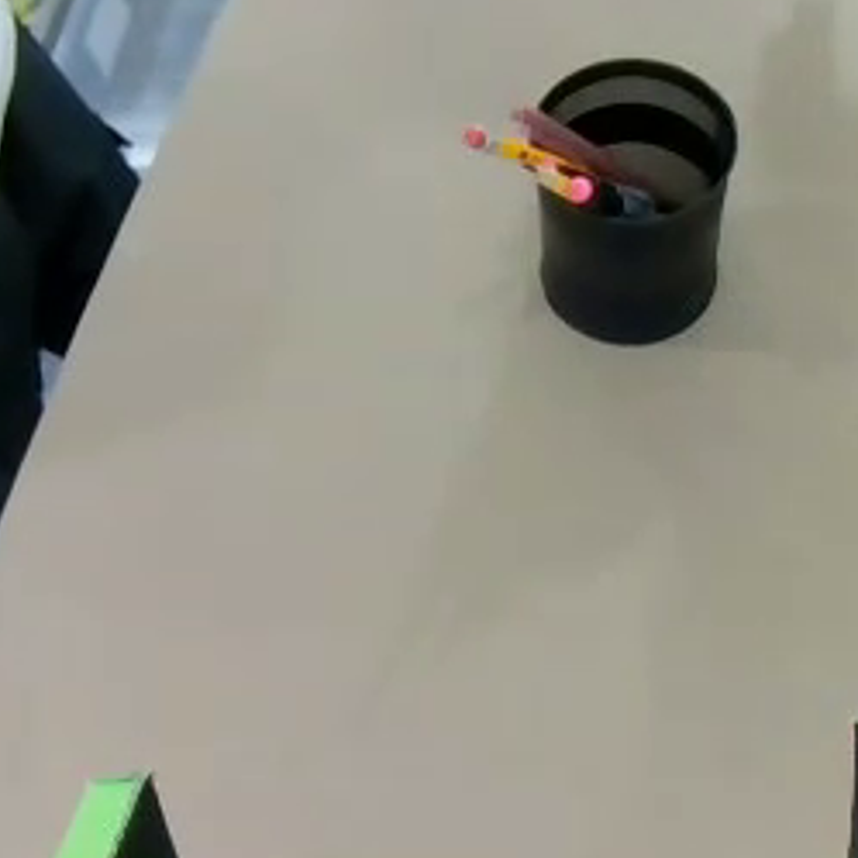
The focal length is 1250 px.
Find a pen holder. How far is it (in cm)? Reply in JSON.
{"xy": [621, 277], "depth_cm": 50.9}
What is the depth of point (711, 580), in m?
0.510
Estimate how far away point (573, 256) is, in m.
0.508
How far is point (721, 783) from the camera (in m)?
0.475
